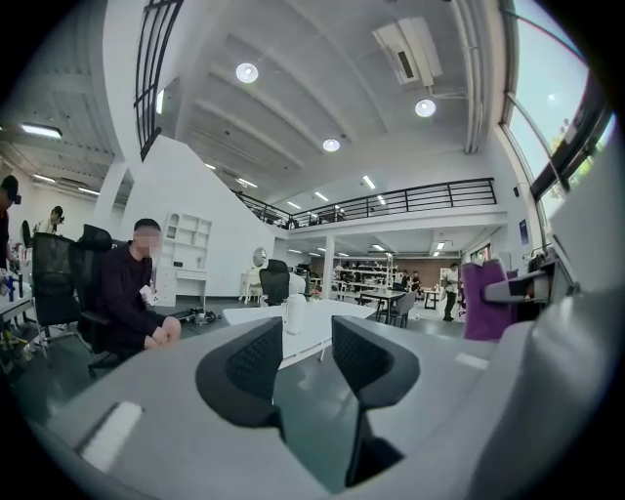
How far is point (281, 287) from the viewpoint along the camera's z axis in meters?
2.00

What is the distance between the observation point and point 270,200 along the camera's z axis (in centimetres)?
887.3

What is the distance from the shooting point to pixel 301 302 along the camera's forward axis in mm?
685

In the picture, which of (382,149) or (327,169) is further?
(327,169)

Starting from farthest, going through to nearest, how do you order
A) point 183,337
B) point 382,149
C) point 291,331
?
point 382,149 → point 183,337 → point 291,331

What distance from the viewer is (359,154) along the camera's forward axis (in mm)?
5261

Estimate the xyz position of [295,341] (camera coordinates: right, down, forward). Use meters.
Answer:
(-0.057, 0.426, 0.599)

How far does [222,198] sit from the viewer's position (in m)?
3.45

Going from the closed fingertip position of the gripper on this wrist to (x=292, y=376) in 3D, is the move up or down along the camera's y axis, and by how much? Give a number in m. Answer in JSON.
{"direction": "down", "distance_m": 1.235}

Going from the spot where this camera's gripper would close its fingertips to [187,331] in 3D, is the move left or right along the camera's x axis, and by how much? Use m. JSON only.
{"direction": "left", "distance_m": 1.673}

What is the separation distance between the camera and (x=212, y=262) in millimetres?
3245

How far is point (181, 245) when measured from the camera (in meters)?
2.69

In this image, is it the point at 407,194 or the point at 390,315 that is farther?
the point at 407,194

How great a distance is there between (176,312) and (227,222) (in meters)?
2.42

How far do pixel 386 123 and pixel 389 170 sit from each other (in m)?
1.71

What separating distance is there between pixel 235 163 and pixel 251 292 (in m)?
6.92

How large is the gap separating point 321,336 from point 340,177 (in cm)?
641.9

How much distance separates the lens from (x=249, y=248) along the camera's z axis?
13.447ft

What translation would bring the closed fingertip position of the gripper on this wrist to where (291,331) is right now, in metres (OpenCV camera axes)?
(-0.089, 0.359, 0.550)

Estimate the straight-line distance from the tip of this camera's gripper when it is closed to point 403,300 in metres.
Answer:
2.64

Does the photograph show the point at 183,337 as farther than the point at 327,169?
No

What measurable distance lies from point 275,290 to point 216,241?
243.6cm

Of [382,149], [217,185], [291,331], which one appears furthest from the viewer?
[382,149]

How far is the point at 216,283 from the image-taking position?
10.853ft

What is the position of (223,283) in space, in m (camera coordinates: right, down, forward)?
(-2.192, 0.942, 3.449)

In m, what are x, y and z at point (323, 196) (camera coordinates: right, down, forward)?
(0.935, -3.031, 8.509)

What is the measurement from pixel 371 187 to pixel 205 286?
7.97 metres
